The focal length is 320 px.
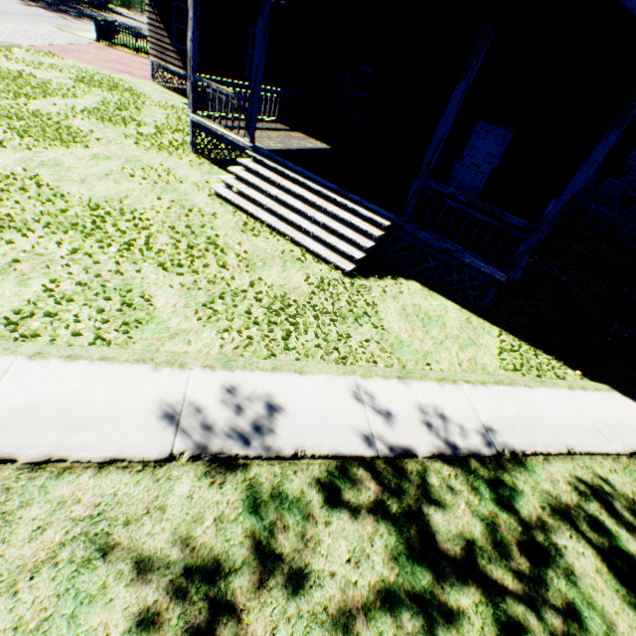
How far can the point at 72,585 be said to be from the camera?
2293 mm

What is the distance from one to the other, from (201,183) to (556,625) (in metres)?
10.2

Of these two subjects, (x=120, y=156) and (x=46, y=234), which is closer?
(x=46, y=234)

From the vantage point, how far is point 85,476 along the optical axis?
2814mm

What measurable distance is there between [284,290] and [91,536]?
13.8 ft

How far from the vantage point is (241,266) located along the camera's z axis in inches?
241

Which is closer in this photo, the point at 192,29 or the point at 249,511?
the point at 249,511

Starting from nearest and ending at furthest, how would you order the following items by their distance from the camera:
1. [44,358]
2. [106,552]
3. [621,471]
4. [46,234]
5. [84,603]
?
[84,603] → [106,552] → [44,358] → [621,471] → [46,234]

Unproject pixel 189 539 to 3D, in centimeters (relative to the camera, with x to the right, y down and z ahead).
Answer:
(-108, 186, 267)

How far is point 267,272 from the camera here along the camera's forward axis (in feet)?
20.3

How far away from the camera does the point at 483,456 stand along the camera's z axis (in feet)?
13.4

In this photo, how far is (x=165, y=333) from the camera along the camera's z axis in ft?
14.4

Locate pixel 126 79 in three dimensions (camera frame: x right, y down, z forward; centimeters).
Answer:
(-967, -1203, 1608)

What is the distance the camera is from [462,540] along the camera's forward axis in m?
3.24

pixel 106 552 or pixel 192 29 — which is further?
pixel 192 29

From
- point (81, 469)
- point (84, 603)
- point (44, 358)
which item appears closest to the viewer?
point (84, 603)

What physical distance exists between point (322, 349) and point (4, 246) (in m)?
5.10

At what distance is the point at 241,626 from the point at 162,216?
6854mm

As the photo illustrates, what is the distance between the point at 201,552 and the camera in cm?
262

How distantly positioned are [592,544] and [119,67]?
26.5m

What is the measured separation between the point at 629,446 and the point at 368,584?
16.3 ft

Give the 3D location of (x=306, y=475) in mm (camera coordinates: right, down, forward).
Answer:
(-119, 1647, 3324)

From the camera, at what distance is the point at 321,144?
1168cm
